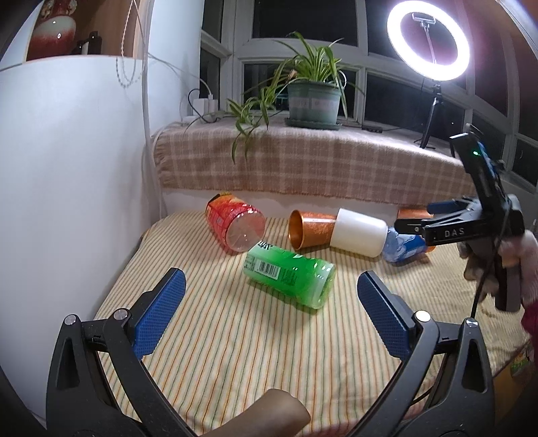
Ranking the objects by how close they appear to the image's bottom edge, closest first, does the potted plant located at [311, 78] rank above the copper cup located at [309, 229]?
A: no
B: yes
A
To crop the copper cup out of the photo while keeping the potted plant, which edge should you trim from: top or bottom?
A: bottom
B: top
A
